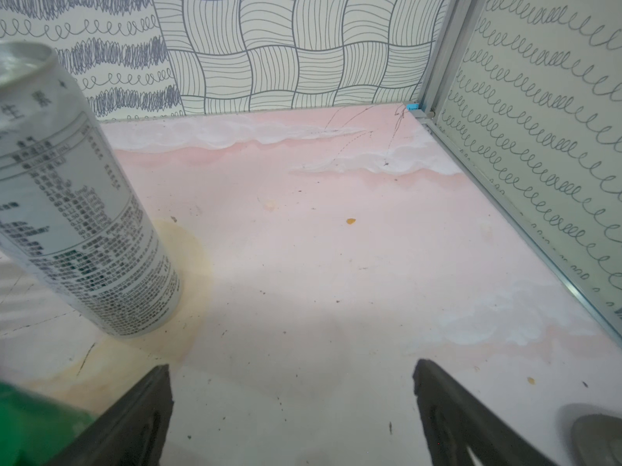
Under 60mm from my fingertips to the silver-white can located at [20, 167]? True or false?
false
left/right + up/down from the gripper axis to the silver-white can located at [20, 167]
89mm to the left, then 66mm up
